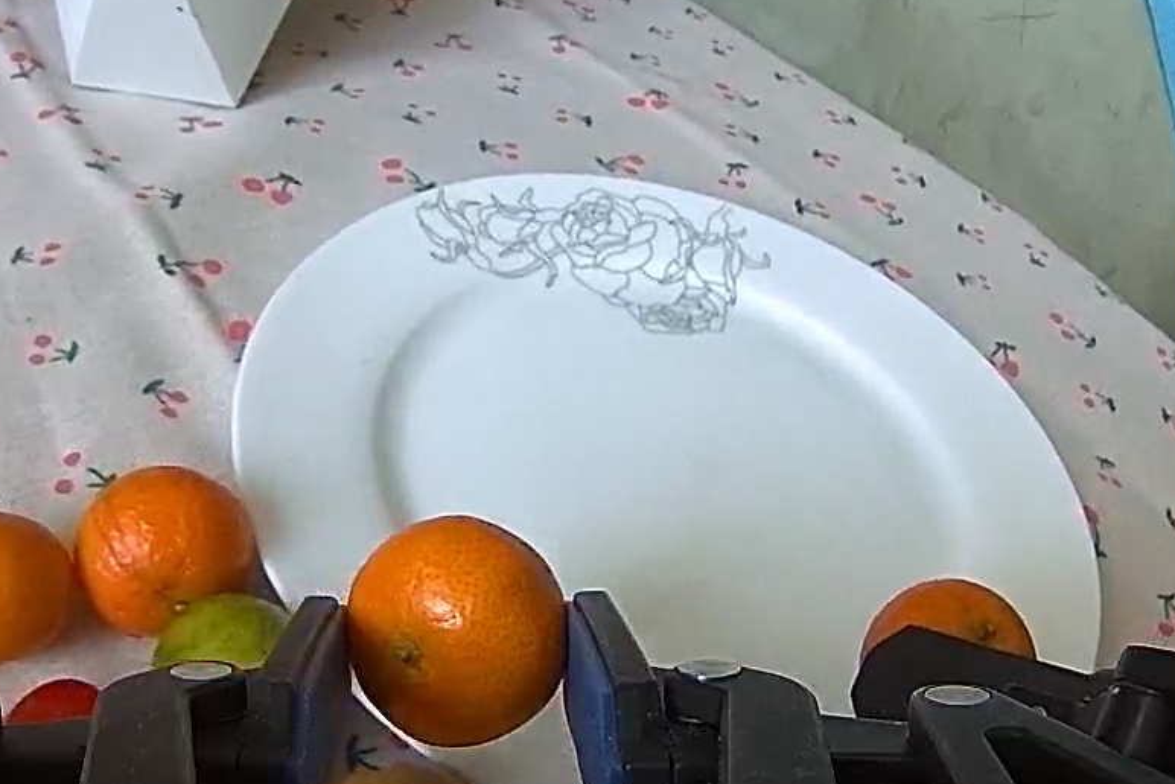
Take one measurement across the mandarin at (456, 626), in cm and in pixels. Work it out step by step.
True span ~ 3.1 cm
Edge pixels: (441, 516), (474, 748)
Apparent span = sqrt((474 - 441)**2 + (748 - 516)**2) = 234 px
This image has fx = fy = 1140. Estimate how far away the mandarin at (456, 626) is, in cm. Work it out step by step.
Distance = focal length * true span / apparent span = 1140 * 3.1 / 234 = 15.1 cm
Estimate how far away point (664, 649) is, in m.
0.215
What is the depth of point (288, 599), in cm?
19.5
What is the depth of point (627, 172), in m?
0.360
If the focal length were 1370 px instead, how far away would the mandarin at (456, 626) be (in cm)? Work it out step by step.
Distance = focal length * true span / apparent span = 1370 * 3.1 / 234 = 18.1 cm
